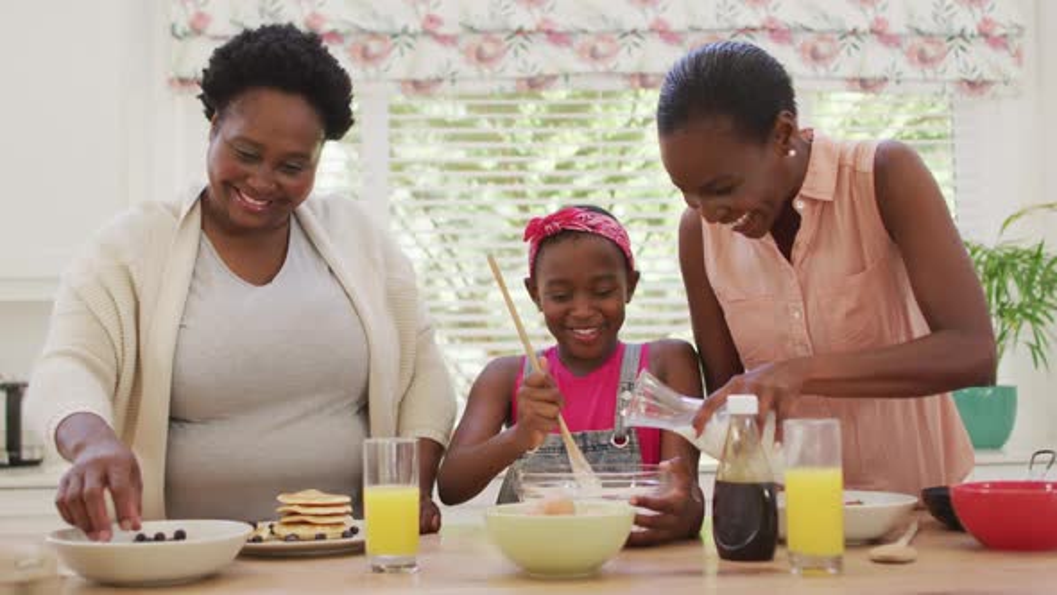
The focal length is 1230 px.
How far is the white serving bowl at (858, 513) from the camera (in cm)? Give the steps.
Edges: (779, 506), (917, 506)
Actual span ≈ 17.3 cm
Span in the image = 917 − 779 = 138 px
Distance = focal length × actual span / span in the image = 1230 × 17.3 / 138 = 154.2 cm
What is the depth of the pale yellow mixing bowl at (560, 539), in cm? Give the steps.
Edges: (486, 528), (632, 528)
Actual span ≈ 16.3 cm
Span in the image = 632 − 486 = 146 px
Distance = focal length × actual span / span in the image = 1230 × 16.3 / 146 = 137.3 cm
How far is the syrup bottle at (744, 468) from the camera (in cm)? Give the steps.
Edges: (745, 395), (744, 561)
Actual span ≈ 19.6 cm
Span in the image = √((745 − 744)² + (561 − 395)²) = 166 px
Distance = focal length × actual span / span in the image = 1230 × 19.6 / 166 = 145.2 cm
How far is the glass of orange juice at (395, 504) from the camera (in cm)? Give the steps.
Edges: (391, 438), (390, 571)
Actual span ≈ 15.6 cm
Span in the image = √((391 − 390)² + (571 − 438)²) = 133 px
Distance = focal length × actual span / span in the image = 1230 × 15.6 / 133 = 144.3 cm
